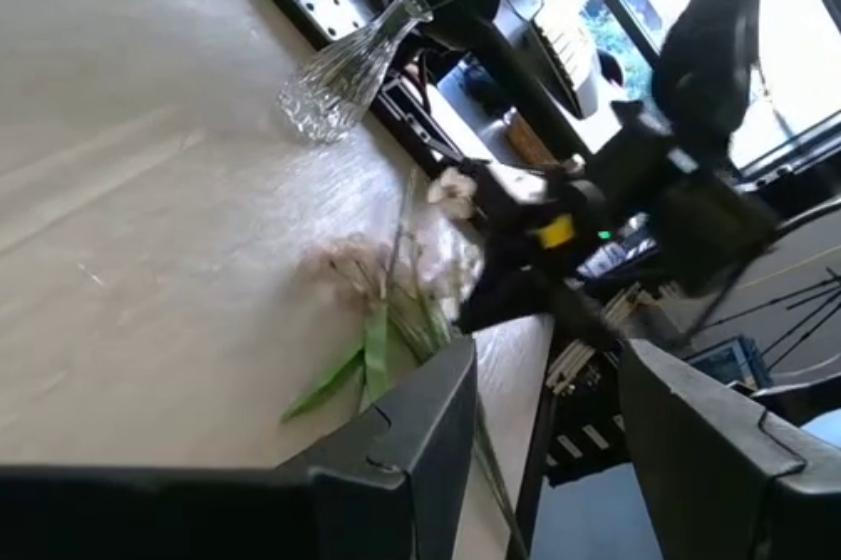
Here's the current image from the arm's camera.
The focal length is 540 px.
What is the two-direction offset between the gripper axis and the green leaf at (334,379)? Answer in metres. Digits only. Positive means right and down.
-0.112, 0.139
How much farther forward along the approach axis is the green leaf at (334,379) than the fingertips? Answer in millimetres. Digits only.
223
